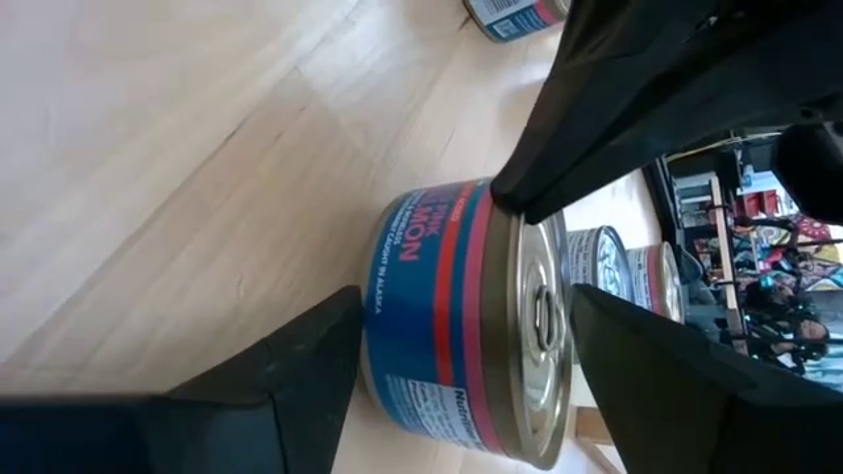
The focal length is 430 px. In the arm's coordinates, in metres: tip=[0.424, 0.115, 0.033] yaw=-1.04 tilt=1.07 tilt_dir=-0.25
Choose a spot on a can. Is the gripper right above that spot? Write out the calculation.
Can: pixel (466, 349)
Where the gripper would land: (459, 309)
Gap right in the picture ≈ 0.000 m
Gap up in the picture ≈ -0.010 m
Picture right, in the arm's axes = (cos(yaw), sin(yaw)) = (cos(-1.04), sin(-1.04)) = (0.506, -0.862)
Picture up, in the arm's axes = (-sin(yaw), cos(yaw)) = (0.862, 0.506)
Move = gap right × picture right + gap up × picture up = 0.000 × (0.506, -0.862) + (-0.010) × (0.862, 0.506) = (-0.009, -0.005) m
Goal = tip + move = (0.424, 0.115) + (-0.009, -0.005) = (0.415, 0.110) m
Length of the move = √((-0.009)² + (-0.005)²) = 0.010 m
Lined up (within 0.02 m)? 0.010 < 0.02, so yes
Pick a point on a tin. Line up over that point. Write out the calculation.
Tin: pixel (656, 285)
Where the gripper would land: (459, 309)
Gap right in the picture ≈ 0.299 m
Gap up in the picture ≈ 0.053 m
Picture right, in the arm's axes = (cos(yaw), sin(yaw)) = (cos(-1.04), sin(-1.04)) = (0.506, -0.862)
Picture up, in the arm's axes = (-sin(yaw), cos(yaw)) = (0.862, 0.506)
Move = gap right × picture right + gap up × picture up = 0.299 × (0.506, -0.862) + 0.053 × (0.862, 0.506) = (0.197, -0.231) m
Goal = tip + move = (0.424, 0.115) + (0.197, -0.231) = (0.621, -0.116) m
Length of the move = √(0.197² + (-0.231)²) = 0.304 m
Already lined up (within 0.02 m)? 0.304 ≥ 0.02, so no
